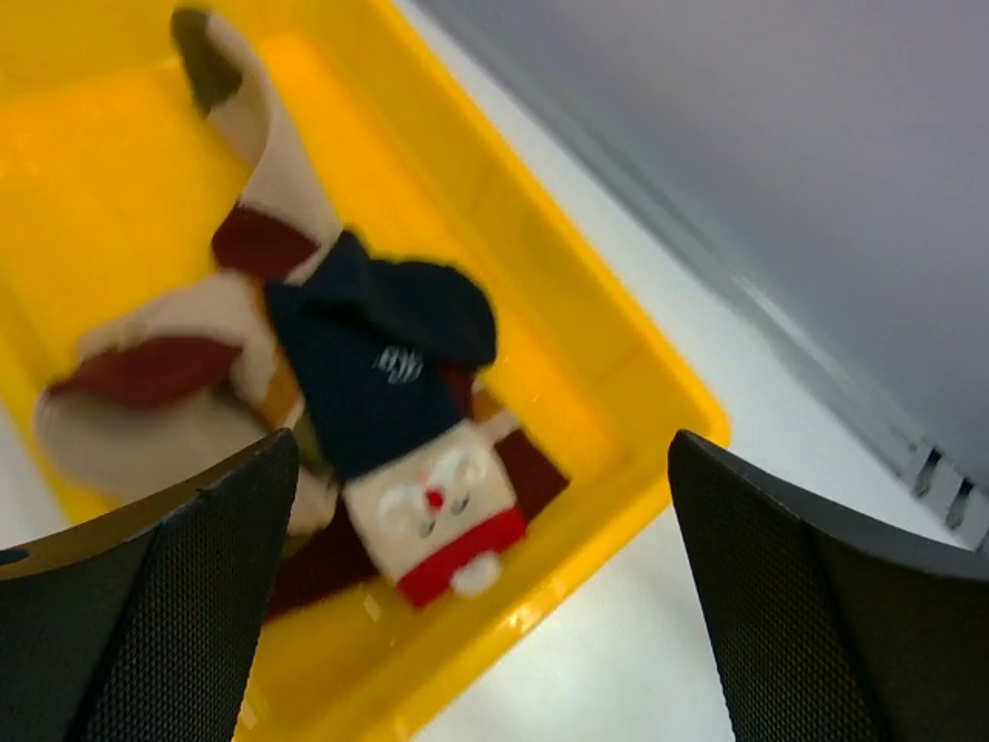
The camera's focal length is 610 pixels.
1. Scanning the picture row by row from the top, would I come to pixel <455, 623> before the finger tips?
No.
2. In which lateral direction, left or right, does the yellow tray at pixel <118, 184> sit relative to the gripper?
Hmm, left.
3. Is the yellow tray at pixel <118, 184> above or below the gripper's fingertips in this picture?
The yellow tray at pixel <118, 184> appears above the gripper's fingertips in the picture.
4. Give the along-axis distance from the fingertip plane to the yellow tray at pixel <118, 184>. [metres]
Estimated 0.191 metres.
